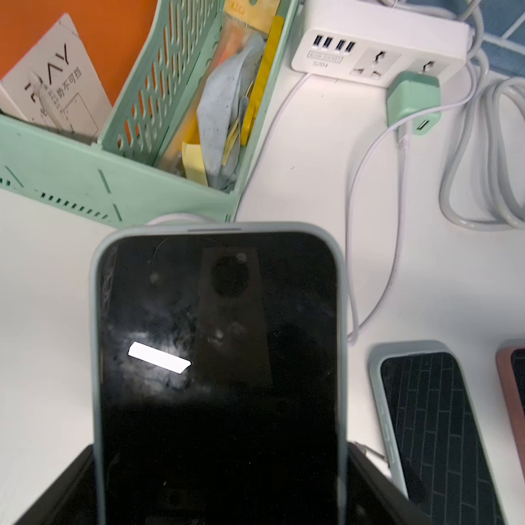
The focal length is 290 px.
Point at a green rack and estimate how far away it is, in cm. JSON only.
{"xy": [102, 181], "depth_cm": 18.6}
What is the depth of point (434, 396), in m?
0.224
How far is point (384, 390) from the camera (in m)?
0.223
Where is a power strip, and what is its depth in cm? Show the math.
Position in the image: (365, 40)
Opposite edges: (303, 29), (466, 60)
Apparent size = √((466 - 303)² + (60 - 29)²) = 166 px
Real size ≈ 15.6 cm
Distance from the camera = focal length · real size / apparent size = 290 · 15.6 / 166 = 27.3 cm
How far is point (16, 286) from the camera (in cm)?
22.2
